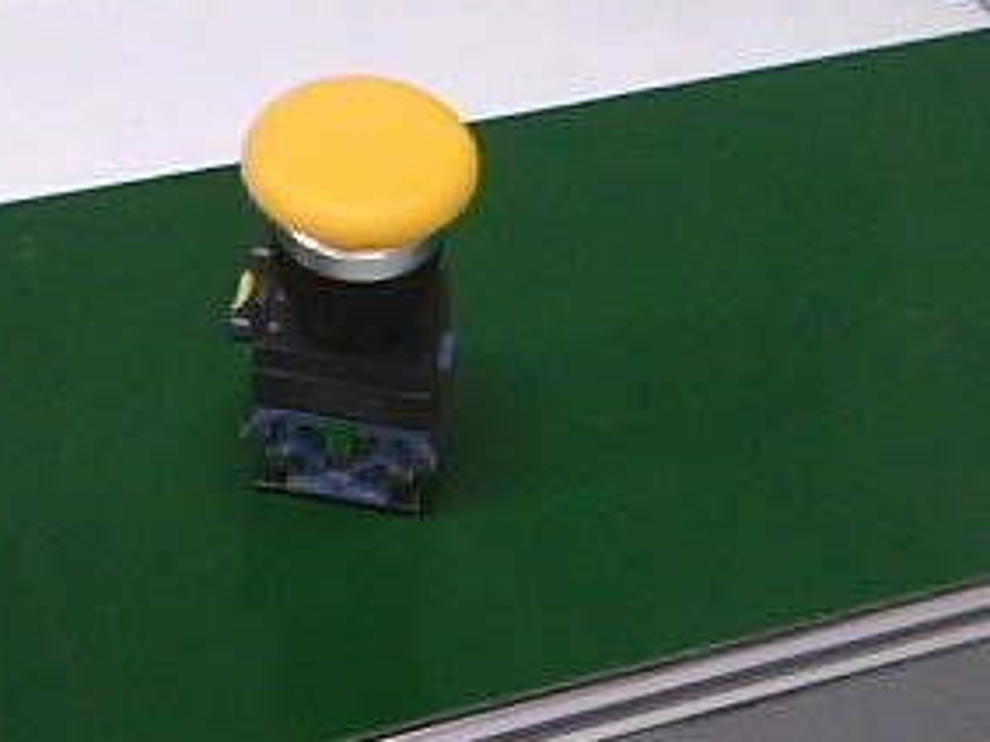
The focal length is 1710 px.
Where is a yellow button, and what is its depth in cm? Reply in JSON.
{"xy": [358, 162], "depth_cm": 26.3}
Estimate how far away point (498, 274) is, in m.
0.366
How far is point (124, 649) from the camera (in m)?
0.304
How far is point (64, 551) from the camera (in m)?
0.316
